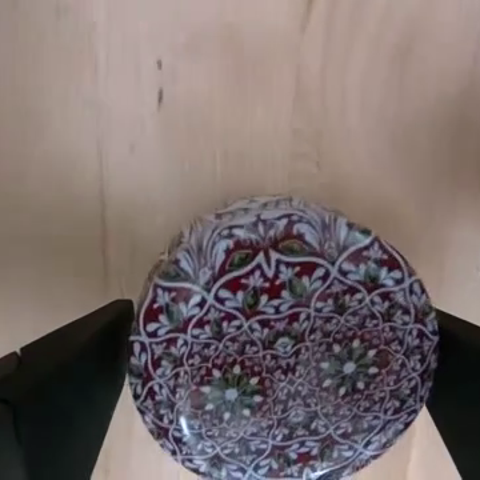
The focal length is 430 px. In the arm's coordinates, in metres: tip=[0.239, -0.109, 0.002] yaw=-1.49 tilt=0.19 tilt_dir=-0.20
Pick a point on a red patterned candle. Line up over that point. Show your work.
Red patterned candle: pixel (284, 338)
Going straight down, the gripper lands at: (266, 319)
Gap right in the image ≈ 0.000 m
Gap up in the image ≈ 0.005 m (measured in the arm's xy plane; from this camera angle, the point appears below the landing spot)
Image right, in the arm's axes = (cos(yaw), sin(yaw)) = (cos(-1.49), sin(-1.49)) = (0.081, -0.997)
Image up, in the arm's axes = (-sin(yaw), cos(yaw)) = (0.997, 0.081)
Move = gap right × image right + gap up × image up = 0.000 × (0.081, -0.997) + 0.005 × (0.997, 0.081) = (0.005, 0.000) m
Target = tip + move = (0.239, -0.109) + (0.005, 0.000) = (0.244, -0.109) m
Length of the move = √(0.005² + 0.000²) = 0.005 m
Lined up before the move (within 0.02 m)? 0.005 < 0.02, so yes
